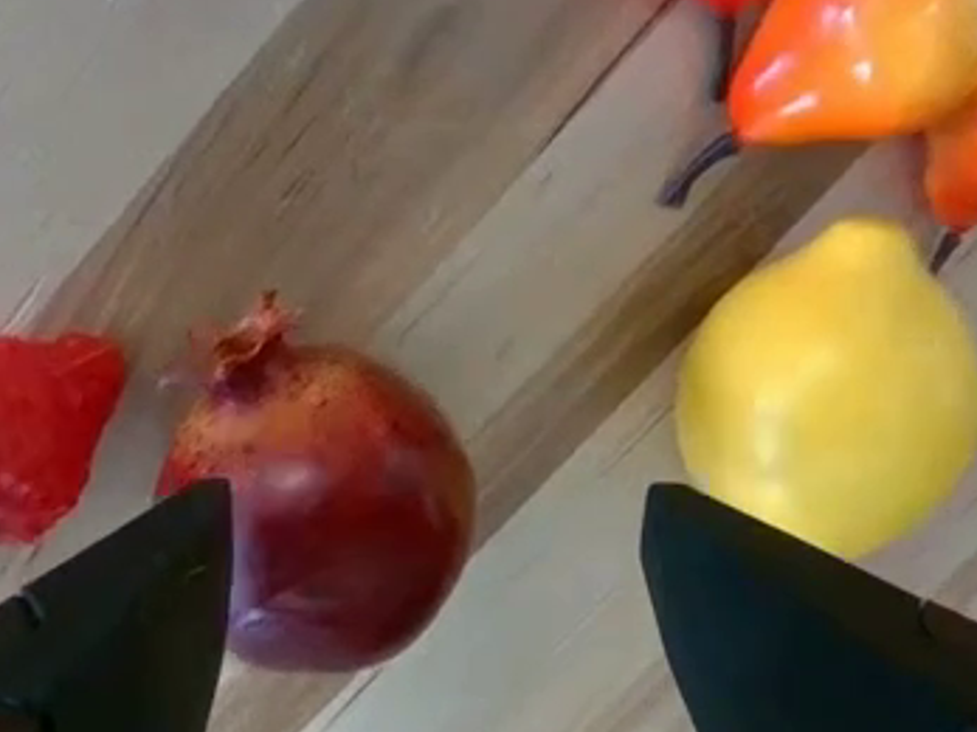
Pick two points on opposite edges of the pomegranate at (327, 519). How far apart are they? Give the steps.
Real span ~ 4.4 cm
Endpoints: (179, 431), (450, 592)
Span in the image = sqrt((450 - 179)**2 + (592 - 431)**2) = 315 px
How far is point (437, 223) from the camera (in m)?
0.149
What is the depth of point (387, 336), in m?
0.154
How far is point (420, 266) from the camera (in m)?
0.151
